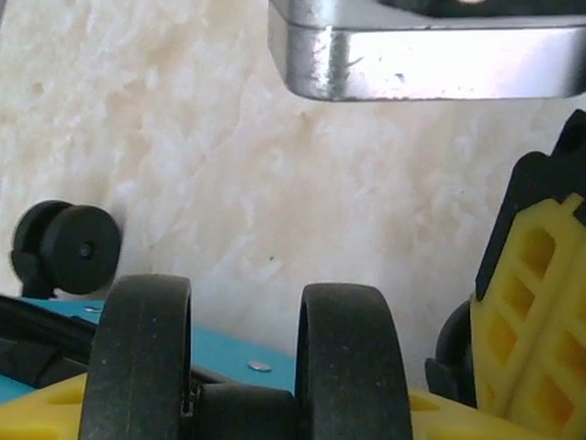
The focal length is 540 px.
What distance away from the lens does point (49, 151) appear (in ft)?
1.336

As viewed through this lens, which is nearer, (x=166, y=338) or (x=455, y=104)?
(x=166, y=338)

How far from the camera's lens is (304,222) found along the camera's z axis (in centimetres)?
29.6

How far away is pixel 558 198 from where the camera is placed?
11.0 centimetres

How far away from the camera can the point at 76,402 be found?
3.06 inches

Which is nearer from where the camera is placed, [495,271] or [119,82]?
[495,271]

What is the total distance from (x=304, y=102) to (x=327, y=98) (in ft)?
0.802

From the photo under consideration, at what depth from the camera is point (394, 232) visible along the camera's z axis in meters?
0.273

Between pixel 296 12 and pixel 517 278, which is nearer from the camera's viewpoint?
pixel 296 12

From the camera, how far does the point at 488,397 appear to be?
128mm

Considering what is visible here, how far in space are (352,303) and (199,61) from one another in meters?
0.302

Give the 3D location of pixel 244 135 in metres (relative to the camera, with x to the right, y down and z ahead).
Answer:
(-0.030, -0.051, 0.323)

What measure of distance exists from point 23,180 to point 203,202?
0.187 metres

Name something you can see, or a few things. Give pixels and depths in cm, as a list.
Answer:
- double wheel [143,382]: 6.8 cm

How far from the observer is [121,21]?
39.2 centimetres

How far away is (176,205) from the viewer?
0.340 metres

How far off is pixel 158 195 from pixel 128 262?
0.049m

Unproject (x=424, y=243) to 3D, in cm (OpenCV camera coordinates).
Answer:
(6.2, 1.1, 26.6)
